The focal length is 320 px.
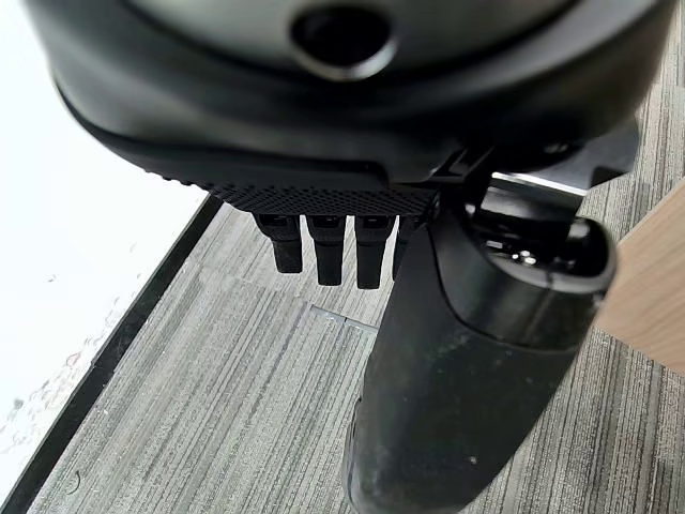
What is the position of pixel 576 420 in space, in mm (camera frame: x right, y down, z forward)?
(342, 234, 508)

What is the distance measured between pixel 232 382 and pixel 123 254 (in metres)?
0.33

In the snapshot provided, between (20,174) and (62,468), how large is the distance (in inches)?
20.22

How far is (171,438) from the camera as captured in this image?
580mm

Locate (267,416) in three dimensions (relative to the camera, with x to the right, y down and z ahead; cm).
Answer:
(-16.1, 25.8, 57.6)

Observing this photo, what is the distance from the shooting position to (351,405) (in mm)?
566

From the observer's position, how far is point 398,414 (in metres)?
0.07

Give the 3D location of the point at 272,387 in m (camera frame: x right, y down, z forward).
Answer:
(-0.156, 0.214, 0.596)

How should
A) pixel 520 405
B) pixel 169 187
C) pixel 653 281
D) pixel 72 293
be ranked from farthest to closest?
pixel 169 187 → pixel 72 293 → pixel 653 281 → pixel 520 405

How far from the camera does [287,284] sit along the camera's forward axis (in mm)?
679

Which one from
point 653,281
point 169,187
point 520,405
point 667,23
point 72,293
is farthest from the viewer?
point 169,187

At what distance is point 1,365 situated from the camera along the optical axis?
1.623 feet

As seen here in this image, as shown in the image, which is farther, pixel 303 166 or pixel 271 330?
pixel 271 330

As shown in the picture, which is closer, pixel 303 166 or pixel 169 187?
pixel 303 166

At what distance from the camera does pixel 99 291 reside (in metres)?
0.60

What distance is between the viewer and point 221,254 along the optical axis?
730 millimetres

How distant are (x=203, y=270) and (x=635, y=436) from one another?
833 mm

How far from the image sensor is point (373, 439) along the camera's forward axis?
78mm

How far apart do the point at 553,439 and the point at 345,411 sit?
33.2 cm

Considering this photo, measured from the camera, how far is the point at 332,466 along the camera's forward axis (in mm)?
532

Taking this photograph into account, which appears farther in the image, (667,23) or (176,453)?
(176,453)

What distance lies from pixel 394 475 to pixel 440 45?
0.08 metres

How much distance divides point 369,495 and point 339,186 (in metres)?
0.08
